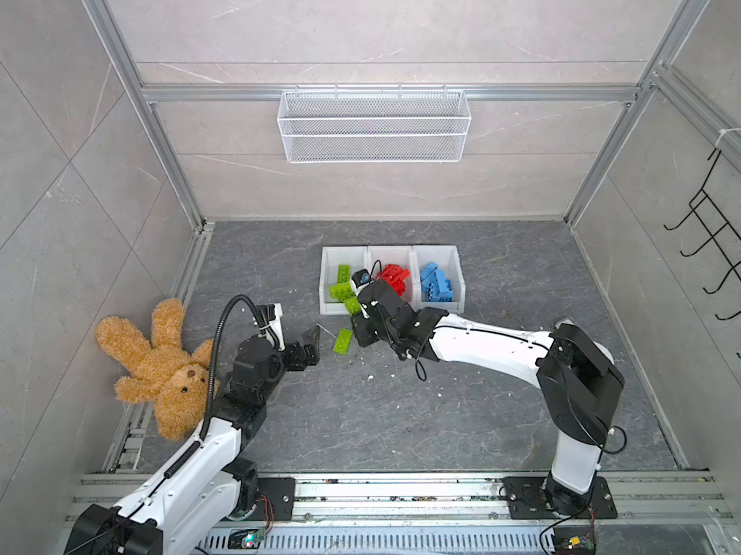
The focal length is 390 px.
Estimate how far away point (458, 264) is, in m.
1.028
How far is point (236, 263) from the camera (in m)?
1.125
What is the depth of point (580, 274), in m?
1.110
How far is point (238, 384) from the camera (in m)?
0.645
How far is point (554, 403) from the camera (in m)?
0.486
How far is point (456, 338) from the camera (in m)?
0.587
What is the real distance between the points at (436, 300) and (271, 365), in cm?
47.2
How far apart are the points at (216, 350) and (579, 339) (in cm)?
51.6
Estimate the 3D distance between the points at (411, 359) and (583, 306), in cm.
49.1
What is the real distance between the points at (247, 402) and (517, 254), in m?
0.848
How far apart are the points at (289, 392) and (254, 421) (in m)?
0.270
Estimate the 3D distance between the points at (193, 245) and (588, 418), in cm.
114.2
